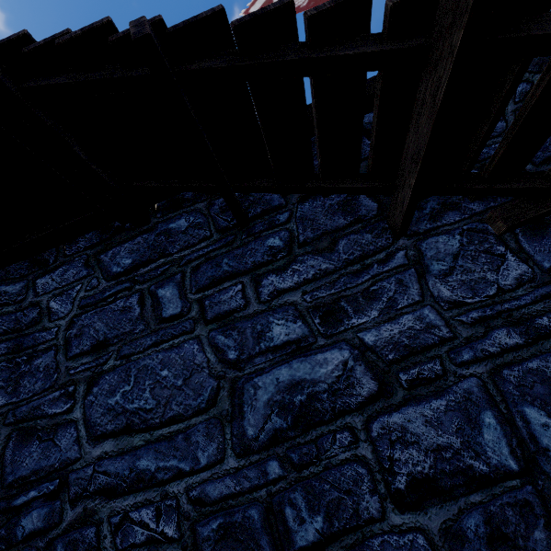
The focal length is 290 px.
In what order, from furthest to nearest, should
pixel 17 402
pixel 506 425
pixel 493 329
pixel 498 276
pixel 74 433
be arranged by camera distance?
1. pixel 17 402
2. pixel 74 433
3. pixel 498 276
4. pixel 493 329
5. pixel 506 425

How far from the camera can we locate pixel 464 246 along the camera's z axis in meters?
2.47

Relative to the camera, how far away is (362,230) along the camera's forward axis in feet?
8.95

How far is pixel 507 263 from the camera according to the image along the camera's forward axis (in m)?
2.35

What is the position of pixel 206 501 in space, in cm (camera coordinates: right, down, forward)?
(-50, 164, 212)

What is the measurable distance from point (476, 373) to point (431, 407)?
41 centimetres

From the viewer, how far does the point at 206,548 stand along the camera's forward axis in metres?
2.01

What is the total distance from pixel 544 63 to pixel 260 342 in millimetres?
3503

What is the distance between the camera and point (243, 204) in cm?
314

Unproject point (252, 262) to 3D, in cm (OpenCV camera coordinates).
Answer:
(-22, -12, 283)

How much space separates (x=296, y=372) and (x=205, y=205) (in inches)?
79.1

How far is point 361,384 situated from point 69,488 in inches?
97.0

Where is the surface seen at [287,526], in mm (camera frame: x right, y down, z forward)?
(82, 1690, 1966)

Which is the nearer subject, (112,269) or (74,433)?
(74,433)

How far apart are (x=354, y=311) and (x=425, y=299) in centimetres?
57

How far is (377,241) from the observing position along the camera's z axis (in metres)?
2.65

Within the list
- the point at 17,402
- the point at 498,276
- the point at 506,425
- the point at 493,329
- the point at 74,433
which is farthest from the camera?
the point at 17,402

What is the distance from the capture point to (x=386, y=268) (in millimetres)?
2536

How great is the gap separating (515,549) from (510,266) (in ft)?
6.09

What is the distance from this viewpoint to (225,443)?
225cm

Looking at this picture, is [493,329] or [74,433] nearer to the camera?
[493,329]

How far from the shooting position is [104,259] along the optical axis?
3.23m

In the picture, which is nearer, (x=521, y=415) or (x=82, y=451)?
(x=521, y=415)
